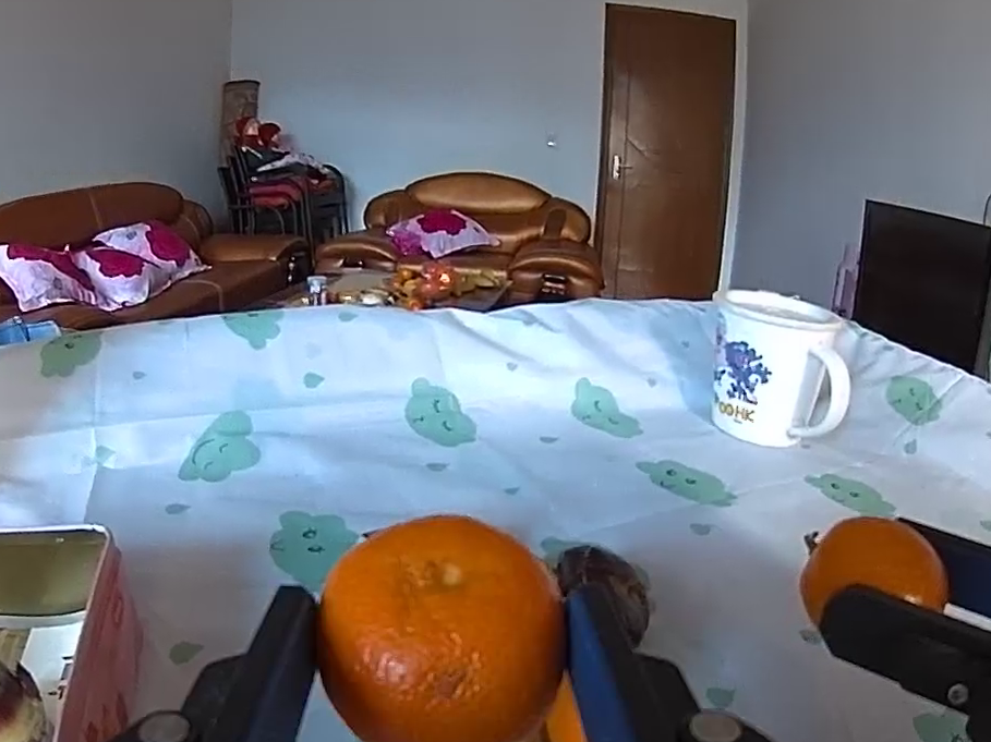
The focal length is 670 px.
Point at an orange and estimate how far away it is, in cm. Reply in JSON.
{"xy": [444, 649], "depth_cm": 10.2}
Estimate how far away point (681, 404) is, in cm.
49.8
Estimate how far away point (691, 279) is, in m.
4.20
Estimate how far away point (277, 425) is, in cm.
41.8
